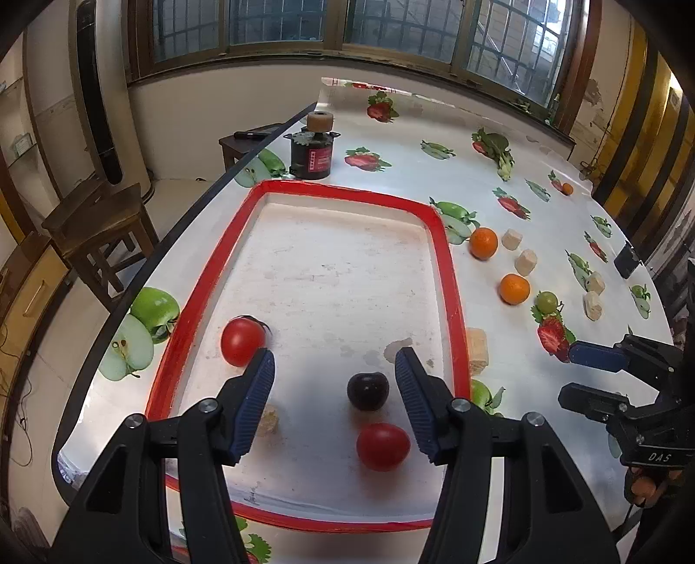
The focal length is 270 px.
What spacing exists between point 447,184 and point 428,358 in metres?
0.308

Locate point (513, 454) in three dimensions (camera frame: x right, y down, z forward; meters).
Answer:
(0.058, 0.055, 0.058)

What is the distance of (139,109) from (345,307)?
6.843ft

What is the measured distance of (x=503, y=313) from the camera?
9.36 inches

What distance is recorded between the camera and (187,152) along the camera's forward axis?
1.492 metres

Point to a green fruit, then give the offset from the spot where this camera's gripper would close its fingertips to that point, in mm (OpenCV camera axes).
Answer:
(546,302), offset (239, -14, 101)

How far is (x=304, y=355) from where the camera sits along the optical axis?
0.193 meters

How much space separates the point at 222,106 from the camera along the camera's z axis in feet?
4.009

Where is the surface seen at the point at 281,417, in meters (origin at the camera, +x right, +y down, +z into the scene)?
(-0.036, 0.090, 0.163)

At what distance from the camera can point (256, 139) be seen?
107.0 cm

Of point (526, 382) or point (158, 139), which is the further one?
point (158, 139)

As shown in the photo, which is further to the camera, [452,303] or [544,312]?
[544,312]

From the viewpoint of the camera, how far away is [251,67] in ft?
3.366

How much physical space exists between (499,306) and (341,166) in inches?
11.61

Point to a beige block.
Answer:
[267,418]

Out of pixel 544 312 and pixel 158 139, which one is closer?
pixel 544 312

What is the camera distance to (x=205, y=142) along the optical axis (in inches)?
56.43

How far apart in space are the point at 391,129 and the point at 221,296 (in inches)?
20.50

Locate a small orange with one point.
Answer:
(567, 188)

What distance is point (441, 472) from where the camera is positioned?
14.4 centimetres

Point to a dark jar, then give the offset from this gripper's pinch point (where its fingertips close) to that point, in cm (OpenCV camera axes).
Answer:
(313, 152), offset (-2.6, -20.6, 18.6)

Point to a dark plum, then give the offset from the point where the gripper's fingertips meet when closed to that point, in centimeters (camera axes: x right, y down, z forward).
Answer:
(368, 391), offset (2.2, 3.4, 2.9)
